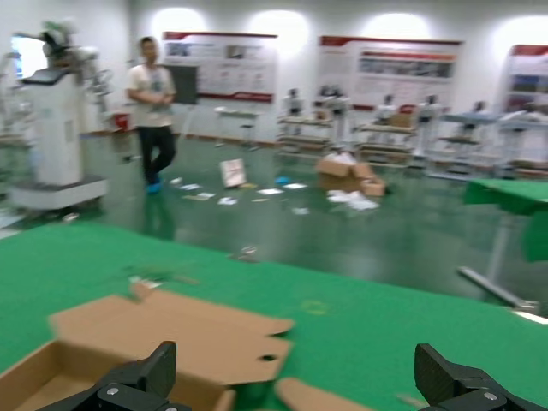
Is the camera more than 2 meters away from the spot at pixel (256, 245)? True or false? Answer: true
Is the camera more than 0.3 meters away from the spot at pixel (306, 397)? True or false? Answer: true
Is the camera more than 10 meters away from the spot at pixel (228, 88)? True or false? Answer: false
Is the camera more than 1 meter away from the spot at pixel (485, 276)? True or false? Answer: true
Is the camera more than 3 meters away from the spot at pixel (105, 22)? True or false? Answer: true
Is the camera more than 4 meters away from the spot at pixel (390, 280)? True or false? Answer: false
